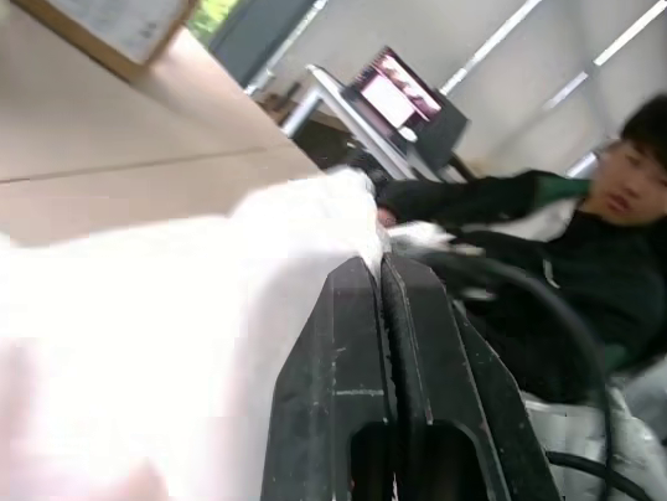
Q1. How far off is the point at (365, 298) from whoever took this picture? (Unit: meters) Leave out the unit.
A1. 0.078

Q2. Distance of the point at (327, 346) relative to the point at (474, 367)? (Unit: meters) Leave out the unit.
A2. 0.020

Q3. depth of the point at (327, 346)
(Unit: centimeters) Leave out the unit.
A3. 6.8

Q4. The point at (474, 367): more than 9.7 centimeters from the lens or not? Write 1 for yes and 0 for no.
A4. 0

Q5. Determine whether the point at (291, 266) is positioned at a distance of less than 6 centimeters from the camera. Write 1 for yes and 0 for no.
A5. 0

